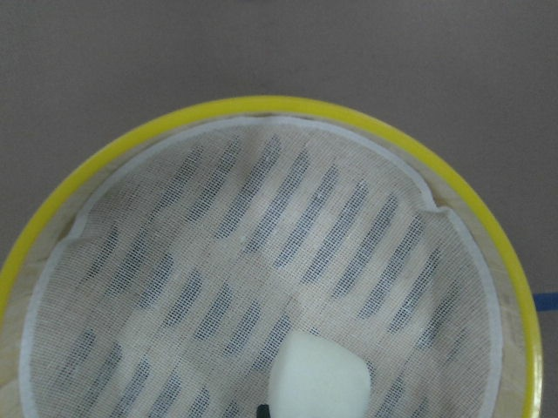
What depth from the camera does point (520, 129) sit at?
0.713 ft

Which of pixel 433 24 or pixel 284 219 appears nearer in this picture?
pixel 284 219

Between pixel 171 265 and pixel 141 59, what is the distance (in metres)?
0.111

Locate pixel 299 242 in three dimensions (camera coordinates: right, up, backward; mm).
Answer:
(10, -15, -193)

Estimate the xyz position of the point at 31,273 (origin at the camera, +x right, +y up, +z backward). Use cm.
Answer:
(-9.9, -2.5, -16.2)

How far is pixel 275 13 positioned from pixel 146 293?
158 mm

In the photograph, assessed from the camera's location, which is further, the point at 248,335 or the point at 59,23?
the point at 59,23

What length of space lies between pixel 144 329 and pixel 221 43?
151 millimetres

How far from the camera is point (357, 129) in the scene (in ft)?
0.533

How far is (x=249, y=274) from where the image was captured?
19.3 cm

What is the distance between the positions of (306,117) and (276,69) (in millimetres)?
66

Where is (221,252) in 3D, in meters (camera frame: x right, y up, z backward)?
(-0.028, -0.020, -0.192)

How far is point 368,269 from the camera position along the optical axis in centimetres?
19.4

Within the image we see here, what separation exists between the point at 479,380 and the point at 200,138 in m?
0.166

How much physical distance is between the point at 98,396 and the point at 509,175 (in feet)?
0.777

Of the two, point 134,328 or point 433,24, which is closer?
point 134,328

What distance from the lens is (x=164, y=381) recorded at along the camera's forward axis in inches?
7.58

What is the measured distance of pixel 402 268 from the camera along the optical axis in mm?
194

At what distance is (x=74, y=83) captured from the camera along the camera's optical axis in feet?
0.705

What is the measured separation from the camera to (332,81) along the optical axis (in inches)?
8.53

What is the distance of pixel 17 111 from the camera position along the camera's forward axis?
21.5cm
